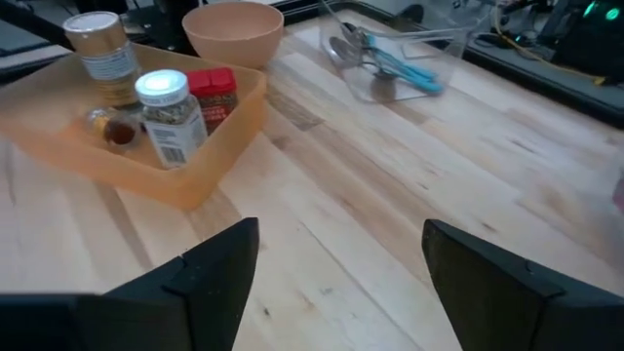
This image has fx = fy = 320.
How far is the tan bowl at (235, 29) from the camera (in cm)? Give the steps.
True size ≈ 15.0 cm
Opposite edges: (182, 21), (279, 40)
Apparent size = sqrt((279 - 182)^2 + (40 - 21)^2) = 99 px
Depth = focal length * true size / apparent size = 320 * 15.0 / 99 = 48.5 cm
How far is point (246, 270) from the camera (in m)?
0.092
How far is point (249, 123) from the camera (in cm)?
37.8
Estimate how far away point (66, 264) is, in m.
0.282
